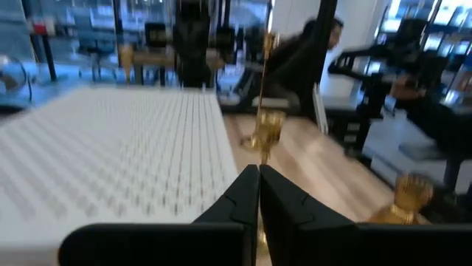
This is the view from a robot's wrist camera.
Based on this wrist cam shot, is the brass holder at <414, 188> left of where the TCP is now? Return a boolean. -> false
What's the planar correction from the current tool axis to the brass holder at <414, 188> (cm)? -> The gripper should go 20.7 centimetres to the right and 10.5 centimetres down.
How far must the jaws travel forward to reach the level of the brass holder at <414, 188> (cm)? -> Estimated 15.7 centimetres.
